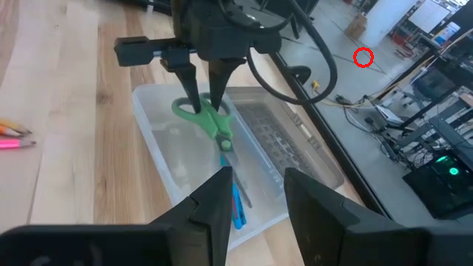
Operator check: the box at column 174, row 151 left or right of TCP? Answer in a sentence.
I'm going with left.

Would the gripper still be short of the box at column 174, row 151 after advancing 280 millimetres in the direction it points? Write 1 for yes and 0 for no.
0

